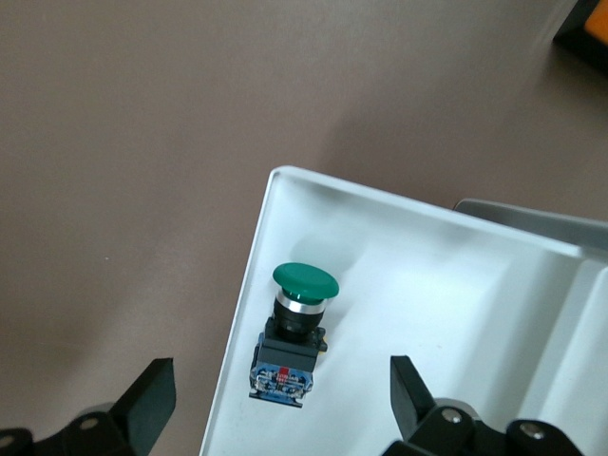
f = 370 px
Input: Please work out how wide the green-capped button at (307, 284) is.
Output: ~3.6cm.
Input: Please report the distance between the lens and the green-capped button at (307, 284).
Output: ~19.9cm.
